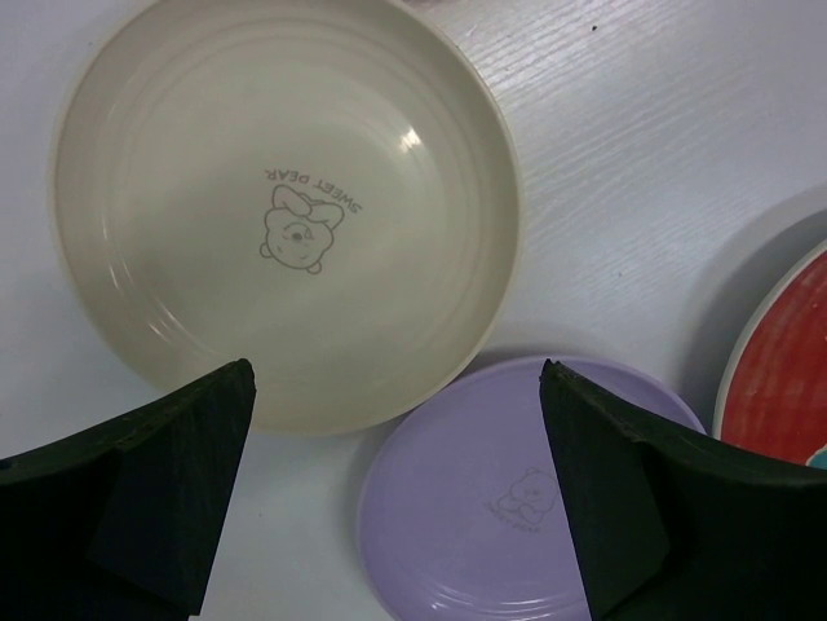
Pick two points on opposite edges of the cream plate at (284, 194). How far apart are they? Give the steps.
Real size ≈ 19.6 cm
Edge pixels: (56, 216), (520, 216)
Size in the image = 520 - 56 = 464 px
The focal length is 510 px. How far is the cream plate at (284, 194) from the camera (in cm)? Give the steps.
Depth = focal length * real size / size in the image = 510 * 19.6 / 464 = 21.5 cm
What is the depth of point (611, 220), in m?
0.249
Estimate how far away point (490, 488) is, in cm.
29.0
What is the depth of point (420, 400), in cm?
24.4
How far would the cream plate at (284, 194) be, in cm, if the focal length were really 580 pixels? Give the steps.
Depth = focal length * real size / size in the image = 580 * 19.6 / 464 = 24.5 cm
